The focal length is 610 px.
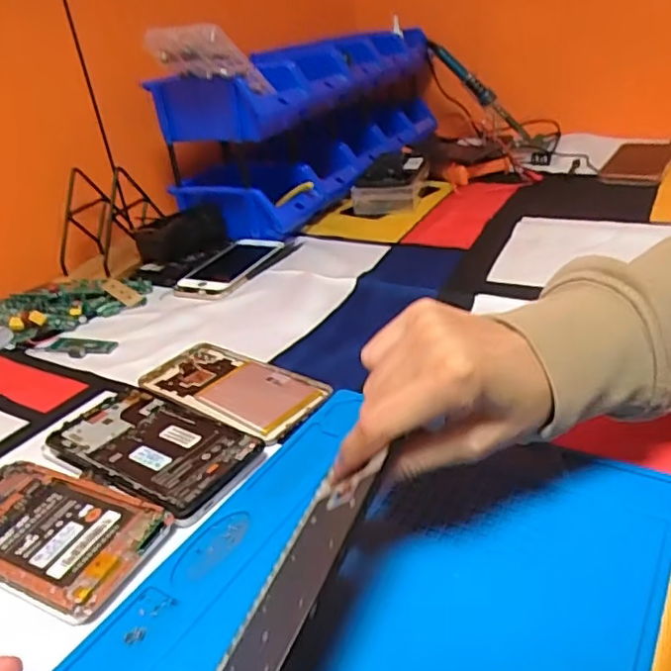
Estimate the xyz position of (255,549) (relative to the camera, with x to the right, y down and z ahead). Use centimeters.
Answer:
(-4.3, 11.7, 33.2)

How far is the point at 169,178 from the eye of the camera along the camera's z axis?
80.2cm

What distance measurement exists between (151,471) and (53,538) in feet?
0.212

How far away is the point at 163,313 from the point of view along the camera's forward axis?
2.014 ft

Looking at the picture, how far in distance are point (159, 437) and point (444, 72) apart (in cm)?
86.3

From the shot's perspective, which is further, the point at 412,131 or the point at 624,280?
the point at 412,131

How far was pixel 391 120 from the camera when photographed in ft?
3.351

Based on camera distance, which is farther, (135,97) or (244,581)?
(135,97)

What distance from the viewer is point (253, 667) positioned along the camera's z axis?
0.226 meters

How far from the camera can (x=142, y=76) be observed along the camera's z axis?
0.719 m

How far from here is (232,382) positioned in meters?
0.470

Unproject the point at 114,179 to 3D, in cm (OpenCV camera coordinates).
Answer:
(-28.7, -20.2, 79.2)

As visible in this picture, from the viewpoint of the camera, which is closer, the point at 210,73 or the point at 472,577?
the point at 472,577

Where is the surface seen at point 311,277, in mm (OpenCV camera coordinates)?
(-26, -61, 647)

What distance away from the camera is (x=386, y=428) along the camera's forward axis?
257 millimetres

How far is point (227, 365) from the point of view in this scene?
1.672 feet

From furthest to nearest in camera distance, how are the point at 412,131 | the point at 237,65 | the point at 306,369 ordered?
the point at 412,131, the point at 237,65, the point at 306,369

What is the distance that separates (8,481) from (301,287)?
0.331 meters

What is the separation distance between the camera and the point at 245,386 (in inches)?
18.35

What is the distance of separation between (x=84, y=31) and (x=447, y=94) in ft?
2.021

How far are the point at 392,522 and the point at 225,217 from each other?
51.9 cm

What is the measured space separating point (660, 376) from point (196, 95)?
589 mm

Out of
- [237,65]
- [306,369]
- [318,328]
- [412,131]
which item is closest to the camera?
[306,369]
